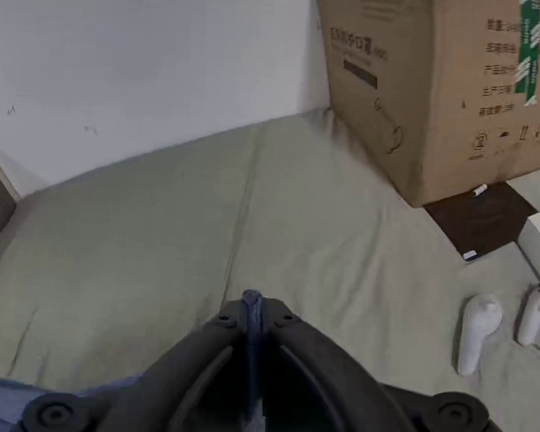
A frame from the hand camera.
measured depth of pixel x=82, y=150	93.5 cm
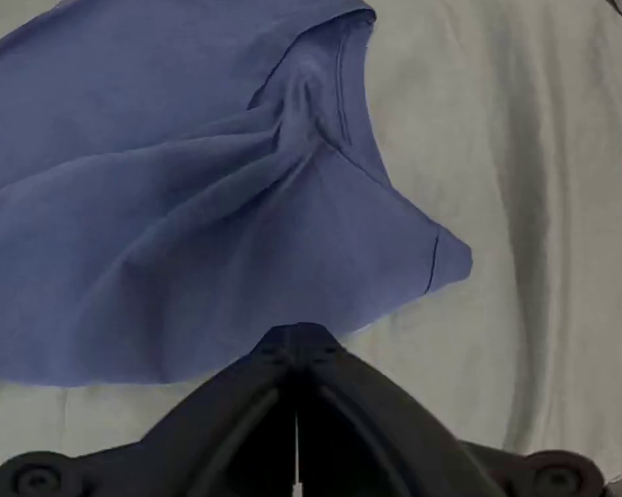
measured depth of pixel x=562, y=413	13.4 cm
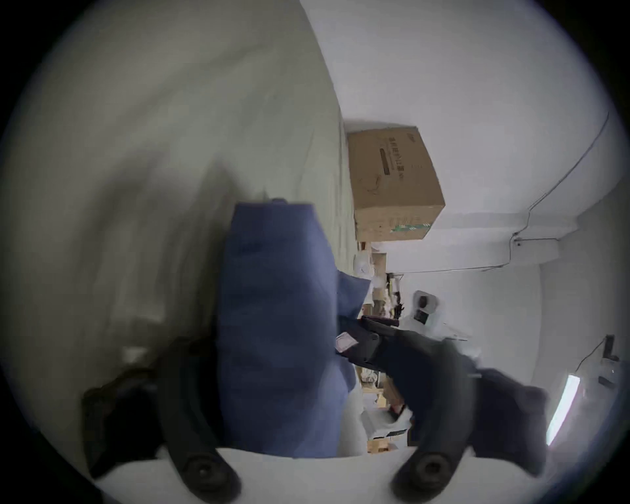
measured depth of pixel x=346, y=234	54.5 cm
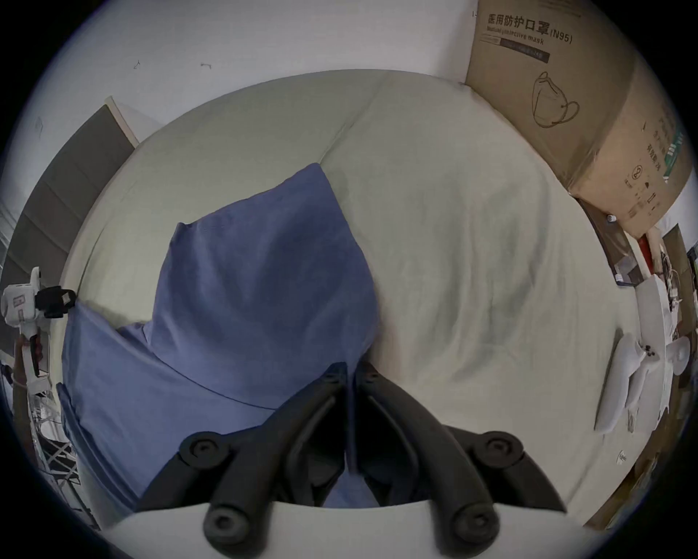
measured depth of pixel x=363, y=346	12.0 cm
